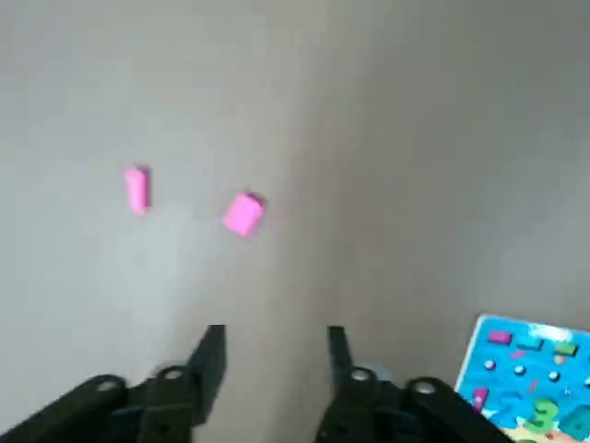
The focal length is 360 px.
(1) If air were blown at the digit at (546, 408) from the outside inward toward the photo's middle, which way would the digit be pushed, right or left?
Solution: Left
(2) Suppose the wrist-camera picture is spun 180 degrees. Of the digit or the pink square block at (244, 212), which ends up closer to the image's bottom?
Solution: The pink square block
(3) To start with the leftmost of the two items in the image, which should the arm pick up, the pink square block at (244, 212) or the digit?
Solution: The pink square block
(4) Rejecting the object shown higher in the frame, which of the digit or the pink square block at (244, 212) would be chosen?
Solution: The digit
